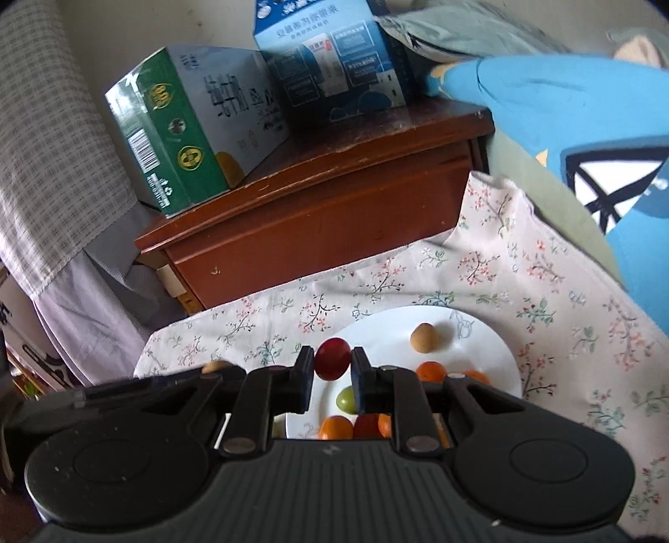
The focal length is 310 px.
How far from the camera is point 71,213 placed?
45.3 centimetres

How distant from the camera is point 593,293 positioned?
17.5 cm

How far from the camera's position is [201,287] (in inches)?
17.48

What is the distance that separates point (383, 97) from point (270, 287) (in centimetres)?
36.4

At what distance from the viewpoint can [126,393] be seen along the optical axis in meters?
0.176

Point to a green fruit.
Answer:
(345, 400)

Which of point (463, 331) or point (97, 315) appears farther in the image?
point (97, 315)

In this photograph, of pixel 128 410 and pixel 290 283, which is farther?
pixel 290 283

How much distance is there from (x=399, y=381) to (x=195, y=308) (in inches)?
25.13

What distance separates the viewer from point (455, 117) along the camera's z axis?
0.288 metres

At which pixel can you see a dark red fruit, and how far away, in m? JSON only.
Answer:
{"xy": [332, 358], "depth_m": 0.134}

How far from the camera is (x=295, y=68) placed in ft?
1.548

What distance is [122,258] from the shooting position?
545 mm

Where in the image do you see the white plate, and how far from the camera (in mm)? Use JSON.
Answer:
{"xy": [493, 347], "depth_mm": 243}

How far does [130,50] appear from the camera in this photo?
19.63 inches

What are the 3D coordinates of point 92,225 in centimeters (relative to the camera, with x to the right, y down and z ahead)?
(-48.7, -11.5, 49.5)

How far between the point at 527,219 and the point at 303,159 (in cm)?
24.8

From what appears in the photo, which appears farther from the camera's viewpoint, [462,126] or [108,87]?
[108,87]

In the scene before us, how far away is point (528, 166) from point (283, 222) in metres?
0.289

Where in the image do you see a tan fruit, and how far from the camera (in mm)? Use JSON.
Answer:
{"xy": [424, 337], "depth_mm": 270}

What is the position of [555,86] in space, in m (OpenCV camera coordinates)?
(0.164, -0.142, 0.148)
